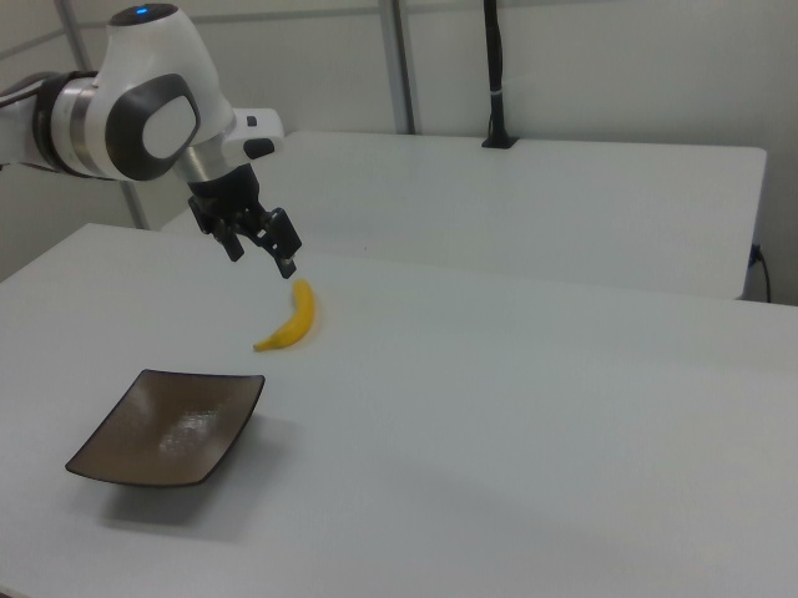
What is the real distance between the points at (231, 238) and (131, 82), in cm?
30.6
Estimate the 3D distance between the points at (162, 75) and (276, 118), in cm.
15.2
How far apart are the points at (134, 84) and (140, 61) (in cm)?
2.5
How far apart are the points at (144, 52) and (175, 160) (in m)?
0.103
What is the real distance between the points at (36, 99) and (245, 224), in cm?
26.3
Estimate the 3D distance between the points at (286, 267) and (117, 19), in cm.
33.7
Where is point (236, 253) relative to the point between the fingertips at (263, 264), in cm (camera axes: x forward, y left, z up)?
1.6, 3.9, 1.6
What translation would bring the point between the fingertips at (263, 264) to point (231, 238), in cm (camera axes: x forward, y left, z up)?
0.1, 4.2, 3.4
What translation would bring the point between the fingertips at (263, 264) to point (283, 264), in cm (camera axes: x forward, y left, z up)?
-4.5, -3.3, -0.2
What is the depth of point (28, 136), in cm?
73.6
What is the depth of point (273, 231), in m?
0.884
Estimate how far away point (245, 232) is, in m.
0.912
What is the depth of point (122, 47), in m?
0.719
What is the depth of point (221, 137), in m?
0.813
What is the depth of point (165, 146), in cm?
72.9
